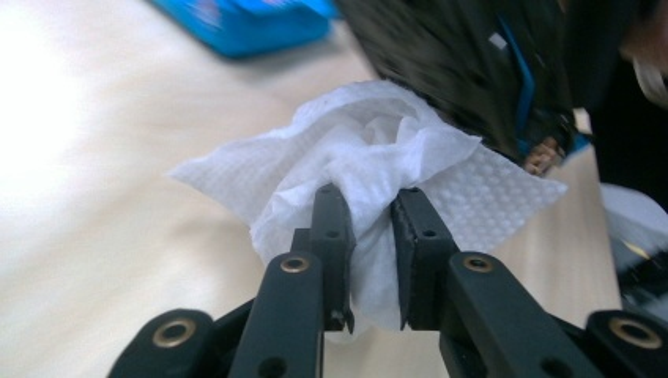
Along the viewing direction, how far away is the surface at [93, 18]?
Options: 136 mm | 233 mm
233 mm
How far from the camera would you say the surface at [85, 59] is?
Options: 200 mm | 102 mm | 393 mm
200 mm
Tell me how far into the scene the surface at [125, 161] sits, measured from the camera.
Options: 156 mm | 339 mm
156 mm
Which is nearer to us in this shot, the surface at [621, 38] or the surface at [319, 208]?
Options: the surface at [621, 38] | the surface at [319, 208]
the surface at [319, 208]
